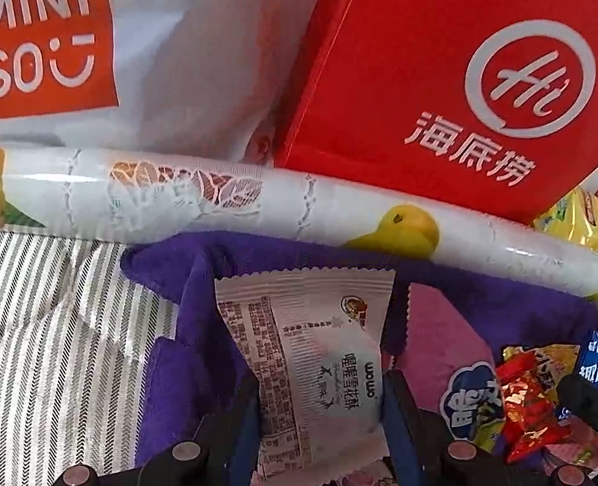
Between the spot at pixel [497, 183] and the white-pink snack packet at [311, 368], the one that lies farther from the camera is the spot at pixel [497, 183].
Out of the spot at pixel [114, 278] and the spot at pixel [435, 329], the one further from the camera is the spot at pixel [114, 278].
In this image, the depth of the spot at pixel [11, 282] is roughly 0.175 m.
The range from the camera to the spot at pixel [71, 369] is 0.164 m.
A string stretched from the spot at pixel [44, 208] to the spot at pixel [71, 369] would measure 0.086 m.
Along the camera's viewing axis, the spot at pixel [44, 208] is 0.163 m out.
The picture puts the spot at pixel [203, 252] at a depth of 0.179 m.
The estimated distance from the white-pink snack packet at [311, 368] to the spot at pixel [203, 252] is 0.094 m.
